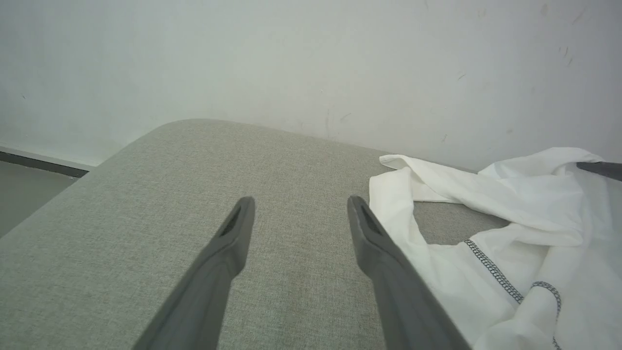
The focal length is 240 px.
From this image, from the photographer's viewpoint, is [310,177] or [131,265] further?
[310,177]

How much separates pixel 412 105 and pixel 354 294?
17.42 inches

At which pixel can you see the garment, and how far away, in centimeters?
(534, 209), 25.9 centimeters

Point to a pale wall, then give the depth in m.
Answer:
[291, 58], 0.489 m

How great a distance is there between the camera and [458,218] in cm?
26.7

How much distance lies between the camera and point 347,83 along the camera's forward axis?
50.2 centimetres

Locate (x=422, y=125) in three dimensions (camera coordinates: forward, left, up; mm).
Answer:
(530, -254, 99)

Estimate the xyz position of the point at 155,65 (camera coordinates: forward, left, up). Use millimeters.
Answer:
(540, 349, 241)

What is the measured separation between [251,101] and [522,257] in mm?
535

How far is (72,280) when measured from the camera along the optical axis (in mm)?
171

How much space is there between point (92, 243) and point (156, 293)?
0.085m

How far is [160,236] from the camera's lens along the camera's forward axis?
21.0 cm

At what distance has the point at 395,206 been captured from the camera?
0.234m

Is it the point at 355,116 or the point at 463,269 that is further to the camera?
the point at 355,116

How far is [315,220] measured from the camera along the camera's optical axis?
0.238 metres

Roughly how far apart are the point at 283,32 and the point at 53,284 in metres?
0.481

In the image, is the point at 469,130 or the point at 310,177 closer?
the point at 310,177

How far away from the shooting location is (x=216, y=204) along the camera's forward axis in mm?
247

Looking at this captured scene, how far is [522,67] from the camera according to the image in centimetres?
43.2
